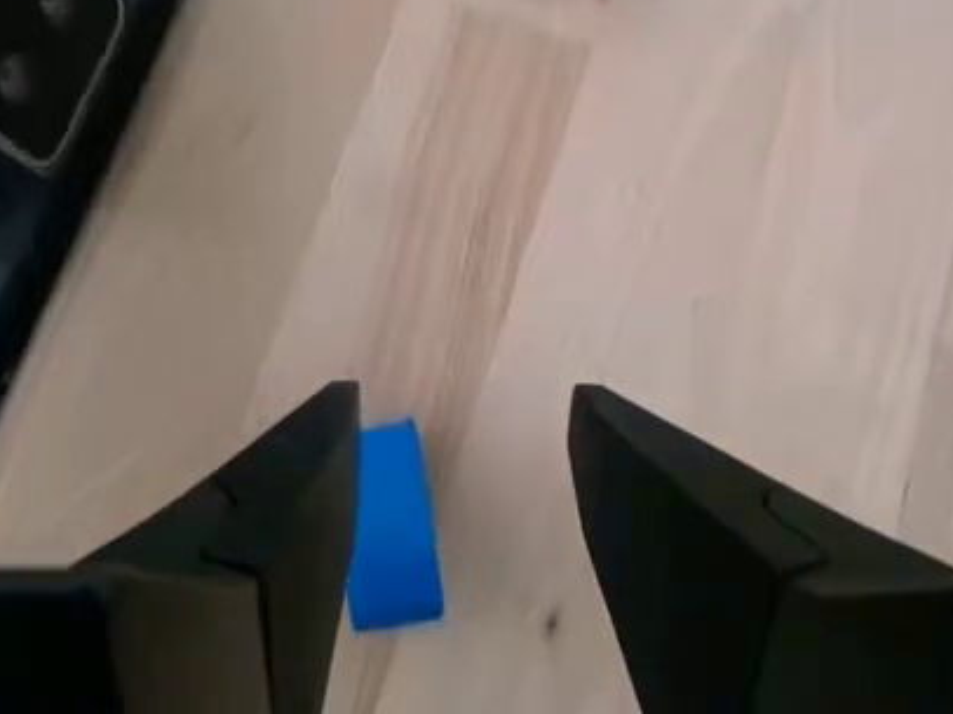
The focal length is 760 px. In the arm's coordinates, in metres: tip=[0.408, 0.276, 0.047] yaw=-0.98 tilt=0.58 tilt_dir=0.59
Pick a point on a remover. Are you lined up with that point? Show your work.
Remover: at (388, 527)
Spot straight below the gripper: (451, 433)
Offset right in the image ≈ -0.013 m
Offset up in the image ≈ -0.018 m
Image right, in the arm's axes = (cos(yaw), sin(yaw)) = (cos(-0.98), sin(-0.98)) = (0.557, -0.830)
Image up, in the arm's axes = (-sin(yaw), cos(yaw)) = (0.830, 0.557)
Move = offset right * image right + offset up * image up = -0.013 * (0.557, -0.830) + (-0.018) * (0.830, 0.557) = (-0.022, 0.001) m
Target = tip + move = (0.408, 0.276) + (-0.022, 0.001) = (0.386, 0.277) m
Length of the move = sqrt((-0.022)^2 + 0.001^2) = 0.022 m
Lined up (within 0.02 m)? 0.022 >= 0.02, so no
